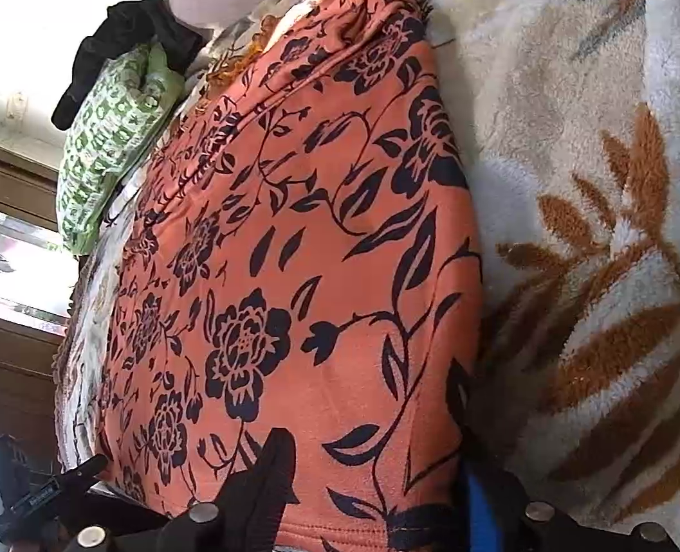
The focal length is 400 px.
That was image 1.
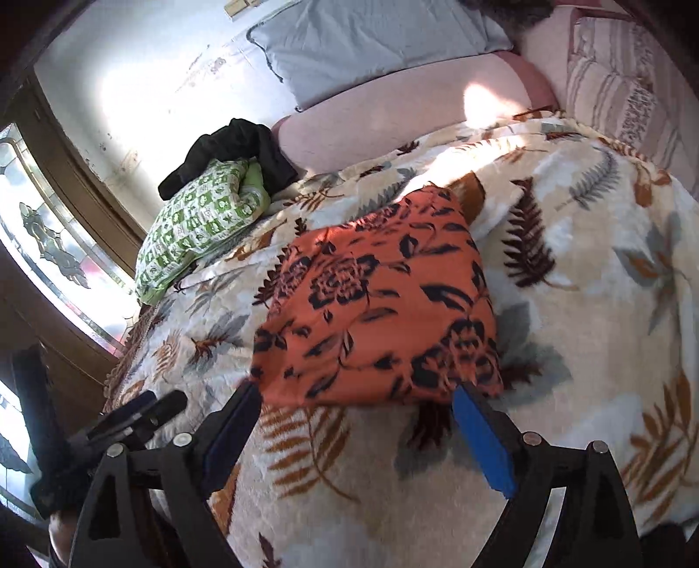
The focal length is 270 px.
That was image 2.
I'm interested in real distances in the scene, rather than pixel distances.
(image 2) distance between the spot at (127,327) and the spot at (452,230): 1.279 m
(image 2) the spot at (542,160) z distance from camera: 0.301 m
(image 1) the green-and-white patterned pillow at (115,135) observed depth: 0.641 m
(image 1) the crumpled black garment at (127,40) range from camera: 0.639 m
